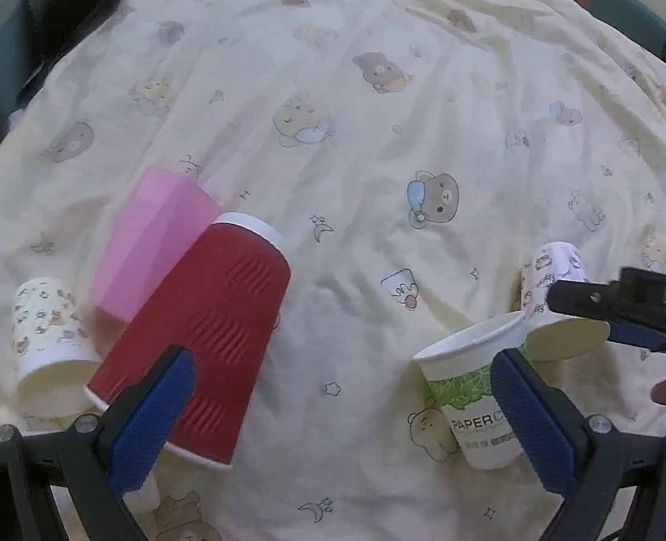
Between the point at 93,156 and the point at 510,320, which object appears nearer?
the point at 510,320

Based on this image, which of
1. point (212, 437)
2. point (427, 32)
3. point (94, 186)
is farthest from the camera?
point (427, 32)

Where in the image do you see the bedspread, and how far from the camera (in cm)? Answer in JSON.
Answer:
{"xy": [397, 58], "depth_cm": 35.0}

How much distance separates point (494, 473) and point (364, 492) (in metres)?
0.091

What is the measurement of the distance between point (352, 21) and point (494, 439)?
501mm

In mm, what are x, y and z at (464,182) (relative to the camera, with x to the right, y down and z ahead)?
(115, -76, 281)

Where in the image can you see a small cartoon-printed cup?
[45,334]

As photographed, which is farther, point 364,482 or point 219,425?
point 364,482

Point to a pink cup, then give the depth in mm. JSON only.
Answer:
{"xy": [152, 241], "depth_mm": 183}

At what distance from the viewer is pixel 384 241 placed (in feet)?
0.841

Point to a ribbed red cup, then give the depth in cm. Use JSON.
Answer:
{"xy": [217, 334], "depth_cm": 15.8}

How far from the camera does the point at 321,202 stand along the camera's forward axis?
0.869 ft

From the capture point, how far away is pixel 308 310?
23.1 cm

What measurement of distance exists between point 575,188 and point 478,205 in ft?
0.432

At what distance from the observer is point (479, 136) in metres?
0.302

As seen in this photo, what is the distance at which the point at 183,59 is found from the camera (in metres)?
0.315

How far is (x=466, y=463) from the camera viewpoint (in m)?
0.193

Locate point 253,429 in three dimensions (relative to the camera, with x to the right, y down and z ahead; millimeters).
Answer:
(-50, 99, 195)

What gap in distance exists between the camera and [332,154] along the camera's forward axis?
0.284 m

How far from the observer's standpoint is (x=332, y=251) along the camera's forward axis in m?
0.250

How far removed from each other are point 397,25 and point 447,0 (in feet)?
0.712
